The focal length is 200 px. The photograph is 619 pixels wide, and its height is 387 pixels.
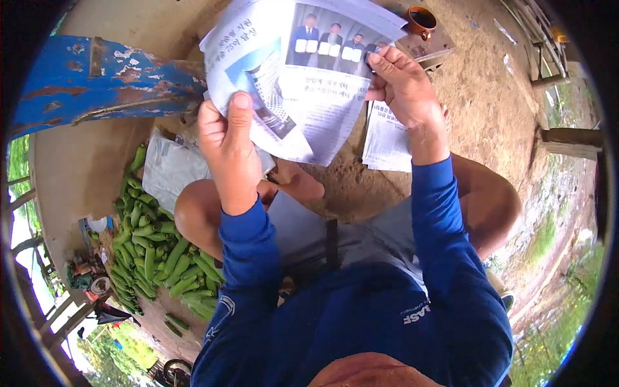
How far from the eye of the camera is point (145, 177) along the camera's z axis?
2.340 feet

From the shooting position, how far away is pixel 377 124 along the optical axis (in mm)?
639

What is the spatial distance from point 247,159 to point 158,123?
81.2 centimetres

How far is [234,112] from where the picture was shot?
0.596ft

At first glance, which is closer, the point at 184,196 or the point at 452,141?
the point at 184,196

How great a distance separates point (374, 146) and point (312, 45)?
527mm

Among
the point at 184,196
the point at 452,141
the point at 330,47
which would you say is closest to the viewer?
the point at 330,47

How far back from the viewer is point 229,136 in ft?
0.64

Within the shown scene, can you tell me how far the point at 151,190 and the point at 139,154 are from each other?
0.20 meters

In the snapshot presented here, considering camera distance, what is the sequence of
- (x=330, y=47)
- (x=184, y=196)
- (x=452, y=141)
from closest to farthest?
1. (x=330, y=47)
2. (x=184, y=196)
3. (x=452, y=141)

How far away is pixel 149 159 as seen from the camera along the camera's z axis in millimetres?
686

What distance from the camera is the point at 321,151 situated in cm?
29.4

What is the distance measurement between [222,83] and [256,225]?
0.21 meters

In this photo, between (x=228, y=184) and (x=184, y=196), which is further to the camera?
(x=184, y=196)

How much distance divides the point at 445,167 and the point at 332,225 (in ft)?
0.88

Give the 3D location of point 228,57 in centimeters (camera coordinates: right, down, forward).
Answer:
(-8.0, -13.9, 14.9)

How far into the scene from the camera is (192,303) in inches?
35.49

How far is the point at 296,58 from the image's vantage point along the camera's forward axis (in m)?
0.21

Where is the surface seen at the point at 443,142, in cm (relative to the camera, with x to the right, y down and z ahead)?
(19.9, -8.2, 23.8)

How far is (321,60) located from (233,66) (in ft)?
0.40

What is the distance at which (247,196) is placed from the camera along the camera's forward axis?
241mm

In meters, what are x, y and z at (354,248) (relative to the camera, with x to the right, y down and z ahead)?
(0.096, 0.110, 0.407)
